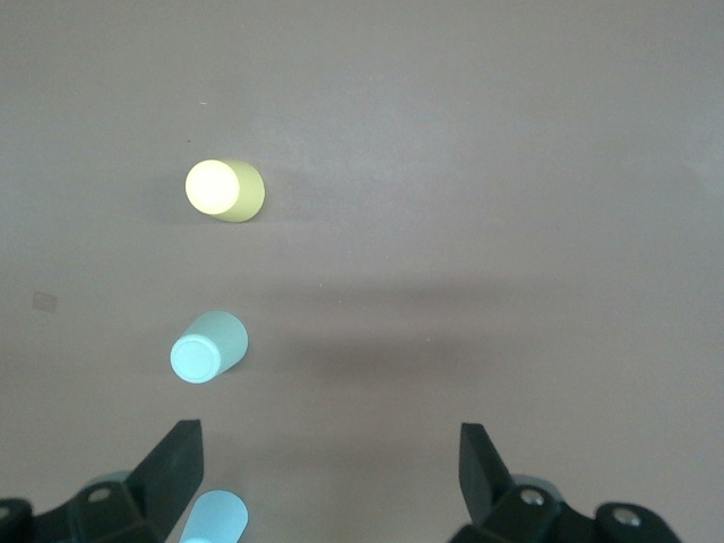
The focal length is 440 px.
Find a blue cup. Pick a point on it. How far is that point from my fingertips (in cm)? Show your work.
Where the fingertips would meet: at (336, 432), depth ≈ 16.4 cm
Blue cup: at (215, 342), depth ≈ 48.5 cm
Forward = object depth - fingertip depth = 48.5 - 16.4 = 32.1 cm
Right of the fingertips ≈ -15.5 cm
Down from the fingertips ≈ 1.7 cm
Total distance = √(forward² + right² + down²) = √(32.1² + (-15.5)² + 1.7²) = 35.7 cm
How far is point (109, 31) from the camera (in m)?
0.51
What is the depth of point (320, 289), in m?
0.56
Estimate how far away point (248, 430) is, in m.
0.58
